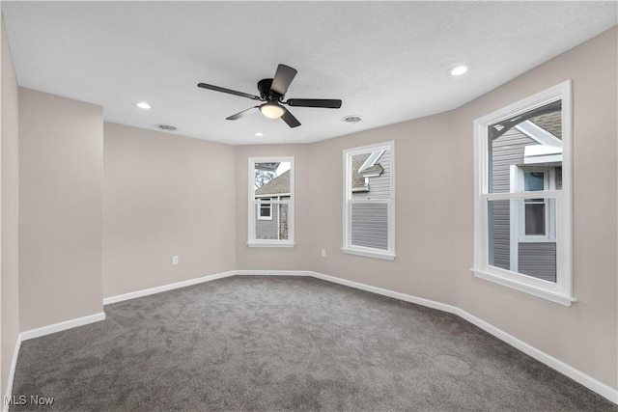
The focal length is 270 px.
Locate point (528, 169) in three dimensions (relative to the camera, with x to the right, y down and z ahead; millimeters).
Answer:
(2077, -347, 2592)

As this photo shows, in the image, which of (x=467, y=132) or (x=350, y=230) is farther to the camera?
(x=350, y=230)

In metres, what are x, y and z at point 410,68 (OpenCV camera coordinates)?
(0.86, -1.16, 2.31)

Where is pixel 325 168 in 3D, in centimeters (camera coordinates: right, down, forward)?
(29, -65, 475)

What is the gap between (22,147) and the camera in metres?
2.64

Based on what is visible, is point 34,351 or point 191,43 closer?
point 191,43

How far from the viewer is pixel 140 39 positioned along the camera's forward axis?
189 centimetres

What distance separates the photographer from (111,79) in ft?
8.19

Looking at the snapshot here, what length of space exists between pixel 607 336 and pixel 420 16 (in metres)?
2.46

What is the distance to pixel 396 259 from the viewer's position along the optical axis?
388 cm

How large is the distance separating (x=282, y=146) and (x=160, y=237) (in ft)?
8.29

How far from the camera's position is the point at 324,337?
2.73 meters

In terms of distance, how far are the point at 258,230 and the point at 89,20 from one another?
3876 mm

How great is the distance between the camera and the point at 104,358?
235 cm

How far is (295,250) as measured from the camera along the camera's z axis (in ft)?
16.6

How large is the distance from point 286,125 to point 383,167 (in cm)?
170

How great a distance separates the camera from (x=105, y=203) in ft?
12.0

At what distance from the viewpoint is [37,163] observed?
2721 millimetres

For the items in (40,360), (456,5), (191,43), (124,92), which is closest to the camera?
(456,5)

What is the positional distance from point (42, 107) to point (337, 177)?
3690 millimetres

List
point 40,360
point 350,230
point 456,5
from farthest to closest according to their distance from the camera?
point 350,230, point 40,360, point 456,5

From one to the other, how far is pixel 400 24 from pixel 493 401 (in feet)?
8.44

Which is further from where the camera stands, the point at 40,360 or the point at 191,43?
the point at 40,360
